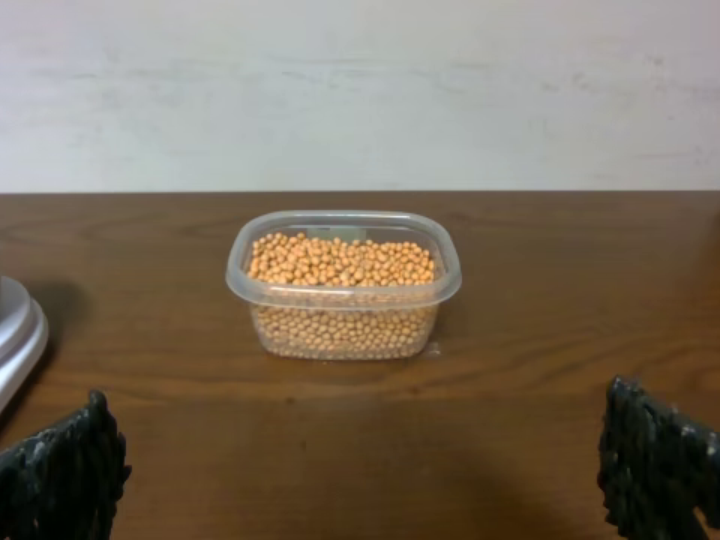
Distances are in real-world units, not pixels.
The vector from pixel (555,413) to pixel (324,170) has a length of 38.7 centimeters.
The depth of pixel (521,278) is 45.5 centimeters.
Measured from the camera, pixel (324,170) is 59.1 centimeters away.
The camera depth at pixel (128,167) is 56.6 centimeters.
